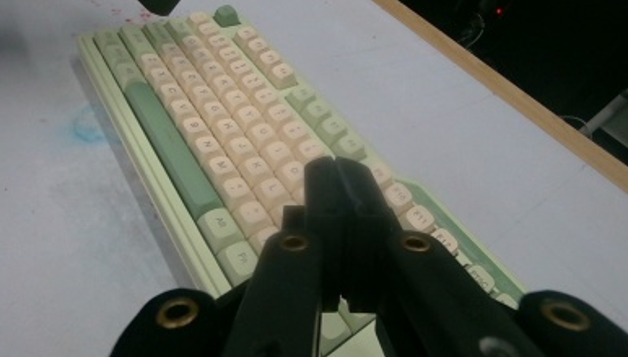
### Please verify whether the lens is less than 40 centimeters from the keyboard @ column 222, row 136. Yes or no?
Yes

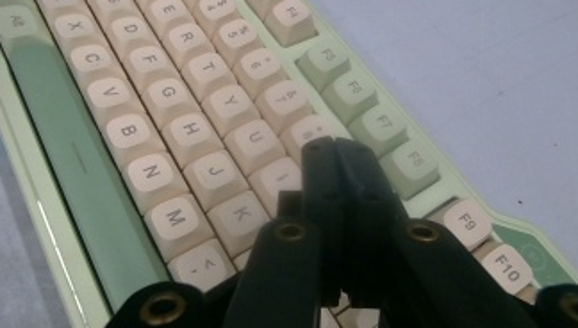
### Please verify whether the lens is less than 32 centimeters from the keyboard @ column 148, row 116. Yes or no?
Yes

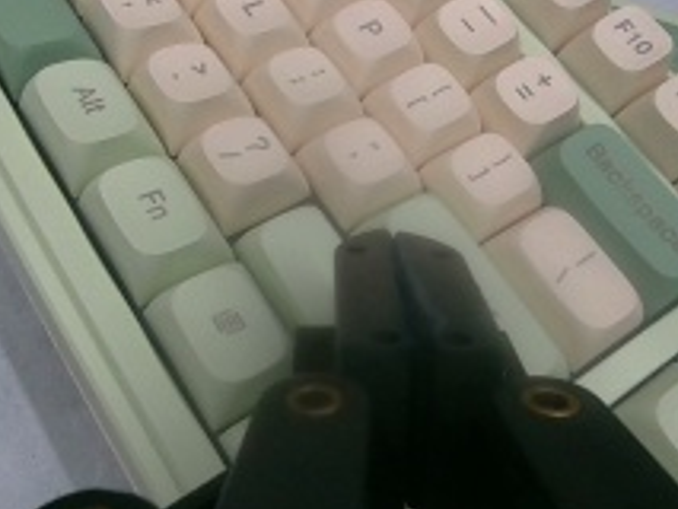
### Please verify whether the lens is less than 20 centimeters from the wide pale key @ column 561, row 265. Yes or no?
Yes

